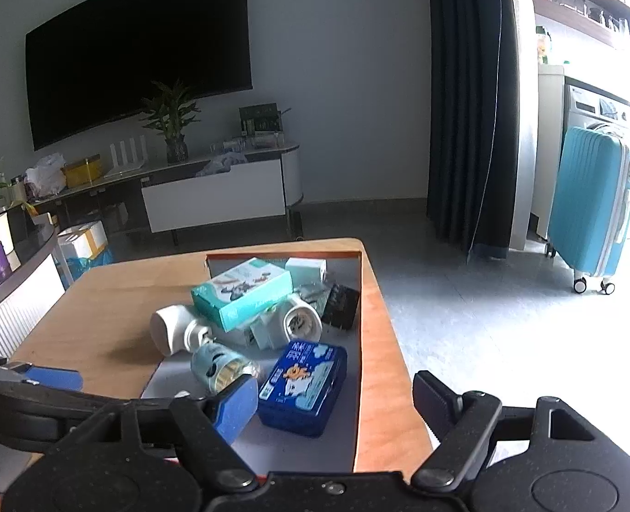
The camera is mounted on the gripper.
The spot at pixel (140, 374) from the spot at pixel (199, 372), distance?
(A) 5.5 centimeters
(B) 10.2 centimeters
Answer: (B)
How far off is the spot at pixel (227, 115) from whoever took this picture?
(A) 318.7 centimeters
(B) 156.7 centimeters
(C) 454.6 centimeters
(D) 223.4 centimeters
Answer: (B)
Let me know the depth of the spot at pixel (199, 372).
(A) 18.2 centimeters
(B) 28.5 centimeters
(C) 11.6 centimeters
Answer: (B)
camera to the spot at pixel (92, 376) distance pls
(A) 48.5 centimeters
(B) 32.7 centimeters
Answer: (B)
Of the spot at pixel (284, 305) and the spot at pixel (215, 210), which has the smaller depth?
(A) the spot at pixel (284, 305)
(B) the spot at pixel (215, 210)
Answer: (A)
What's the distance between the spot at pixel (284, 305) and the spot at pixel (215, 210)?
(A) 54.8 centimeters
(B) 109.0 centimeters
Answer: (B)
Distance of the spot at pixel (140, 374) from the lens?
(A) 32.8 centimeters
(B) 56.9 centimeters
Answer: (A)
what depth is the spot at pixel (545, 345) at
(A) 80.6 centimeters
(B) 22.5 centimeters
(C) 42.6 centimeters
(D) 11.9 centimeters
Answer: (A)
